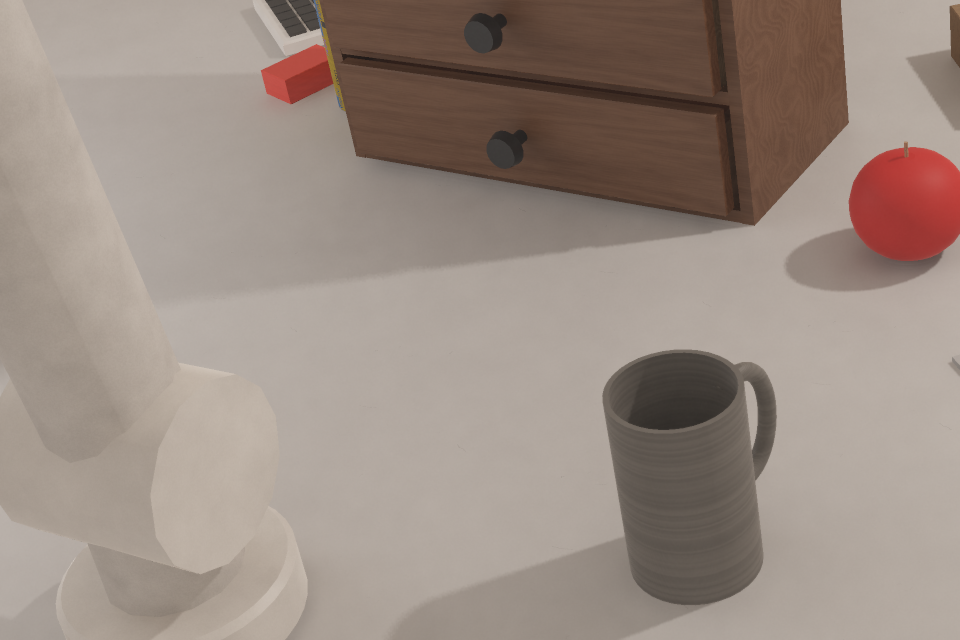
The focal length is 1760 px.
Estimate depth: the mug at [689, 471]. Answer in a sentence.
Relative to the camera, the mug at [689, 471] sits at a depth of 0.85m.
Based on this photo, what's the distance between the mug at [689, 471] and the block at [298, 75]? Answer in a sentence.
The Euclidean distance from the mug at [689, 471] to the block at [298, 75] measures 0.74m.
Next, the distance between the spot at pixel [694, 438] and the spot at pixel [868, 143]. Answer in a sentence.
The vector from the spot at pixel [694, 438] to the spot at pixel [868, 143] has a length of 0.50m.
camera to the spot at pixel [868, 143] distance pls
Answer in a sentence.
The range from the camera to the spot at pixel [868, 143] is 1.27m.
